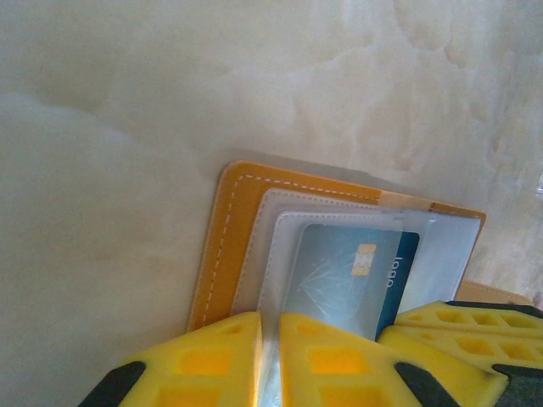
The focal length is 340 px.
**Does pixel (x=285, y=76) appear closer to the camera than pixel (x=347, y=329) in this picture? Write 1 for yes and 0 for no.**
1

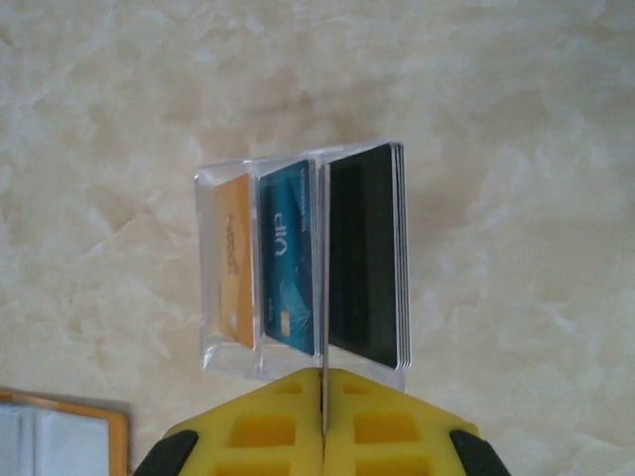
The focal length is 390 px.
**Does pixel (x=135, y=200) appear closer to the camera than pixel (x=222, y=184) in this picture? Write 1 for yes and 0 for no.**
0

